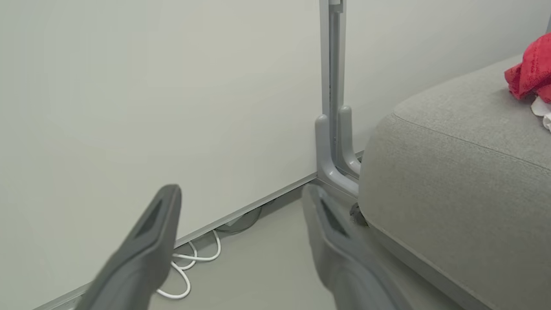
depth of the spot at pixel (175, 35)
21.6 in

Which of the spot at pixel (441, 46) and the spot at pixel (49, 282) is the camera farther from?
the spot at pixel (441, 46)

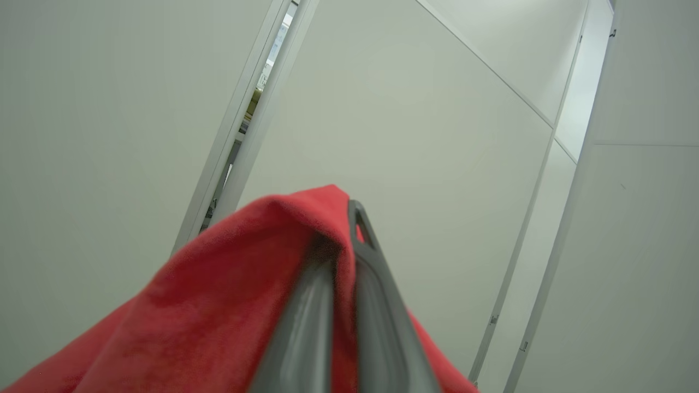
depth of the spot at pixel (605, 146)
34.9 in

Which of the spot at pixel (531, 189) and the spot at pixel (396, 171) is the camera farther from?
the spot at pixel (531, 189)

